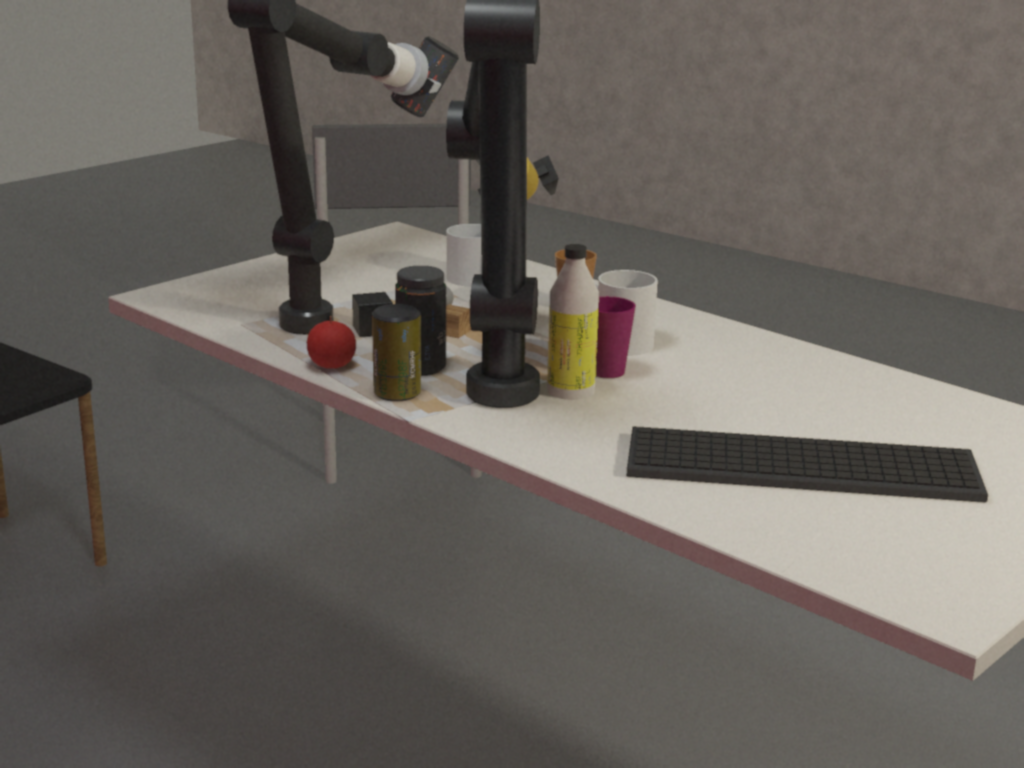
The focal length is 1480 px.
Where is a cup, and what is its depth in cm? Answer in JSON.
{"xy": [613, 335], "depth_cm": 209.2}
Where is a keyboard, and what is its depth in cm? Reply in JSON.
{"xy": [805, 464], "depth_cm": 183.0}
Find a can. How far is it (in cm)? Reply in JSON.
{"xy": [396, 352], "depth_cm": 200.1}
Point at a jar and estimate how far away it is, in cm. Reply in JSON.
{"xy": [431, 307], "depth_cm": 207.9}
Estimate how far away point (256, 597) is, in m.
3.303
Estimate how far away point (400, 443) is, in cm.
407.9
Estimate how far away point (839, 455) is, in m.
1.857
